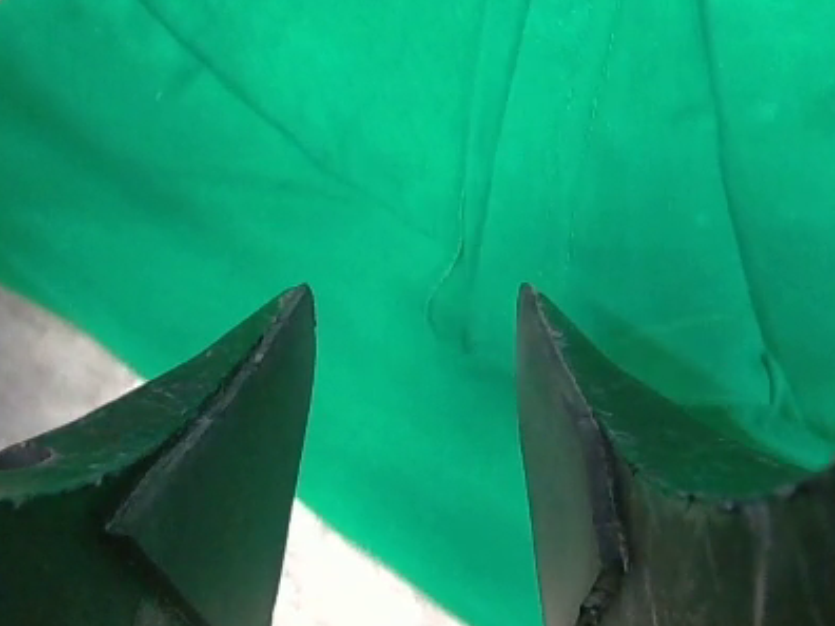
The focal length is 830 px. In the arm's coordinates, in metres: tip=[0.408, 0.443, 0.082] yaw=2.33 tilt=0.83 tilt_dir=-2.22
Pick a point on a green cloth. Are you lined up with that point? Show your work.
Green cloth: at (684, 20)
Going straight down, the gripper lands at: (464, 266)
Offset right in the image ≈ 0.052 m
Offset up in the image ≈ 0.059 m
Image right, in the arm's axes = (cos(yaw), sin(yaw)) = (cos(2.33), sin(2.33)) = (-0.688, 0.725)
Image up, in the arm's axes = (-sin(yaw), cos(yaw)) = (-0.725, -0.688)
Move = offset right × image right + offset up × image up = 0.052 × (-0.688, 0.725) + 0.059 × (-0.725, -0.688) = (-0.079, -0.003) m
Goal = tip + move = (0.408, 0.443) + (-0.079, -0.003) = (0.329, 0.440) m
Distance to move = √((-0.079)² + (-0.003)²) = 0.079 m
Lined up (within 0.02 m)? 0.079 ≥ 0.02, so no
